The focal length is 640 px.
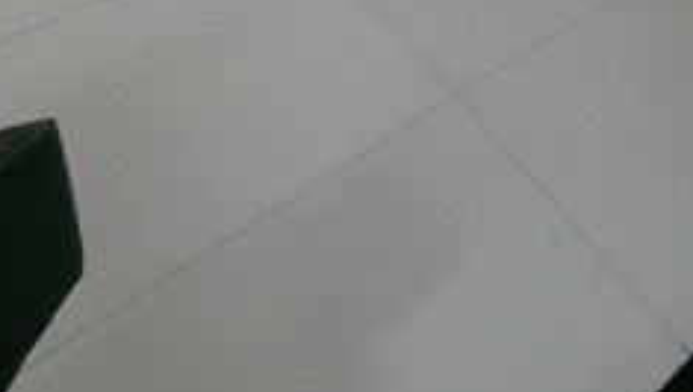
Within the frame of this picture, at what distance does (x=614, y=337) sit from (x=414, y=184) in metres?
0.075

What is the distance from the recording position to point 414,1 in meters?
0.232

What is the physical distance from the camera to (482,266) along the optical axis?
0.628 feet

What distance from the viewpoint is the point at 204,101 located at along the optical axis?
200 millimetres

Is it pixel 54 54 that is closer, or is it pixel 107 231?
pixel 107 231

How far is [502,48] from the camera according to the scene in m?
0.230

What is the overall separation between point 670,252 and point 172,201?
15.7 centimetres

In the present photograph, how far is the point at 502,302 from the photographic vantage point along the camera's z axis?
0.188 m

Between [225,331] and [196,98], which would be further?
[196,98]

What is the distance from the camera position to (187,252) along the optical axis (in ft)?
0.585

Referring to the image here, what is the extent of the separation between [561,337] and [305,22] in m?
0.131

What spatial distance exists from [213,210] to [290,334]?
0.138ft

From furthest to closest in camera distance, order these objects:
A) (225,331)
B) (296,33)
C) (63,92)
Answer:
(296,33)
(63,92)
(225,331)

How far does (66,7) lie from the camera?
0.206 m

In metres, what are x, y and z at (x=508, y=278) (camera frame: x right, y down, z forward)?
(0.049, 0.025, 0.191)

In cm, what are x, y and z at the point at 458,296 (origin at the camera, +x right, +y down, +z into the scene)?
(3.3, 2.9, 18.6)

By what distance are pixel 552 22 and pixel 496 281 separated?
108 mm

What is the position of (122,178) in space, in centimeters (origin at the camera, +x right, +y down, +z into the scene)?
(-6.4, -0.5, 18.5)

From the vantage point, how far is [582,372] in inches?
7.18

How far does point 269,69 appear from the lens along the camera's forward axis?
0.686 feet

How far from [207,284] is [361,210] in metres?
0.050

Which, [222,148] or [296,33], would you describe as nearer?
[222,148]

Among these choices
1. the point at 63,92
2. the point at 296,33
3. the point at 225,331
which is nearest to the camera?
the point at 225,331
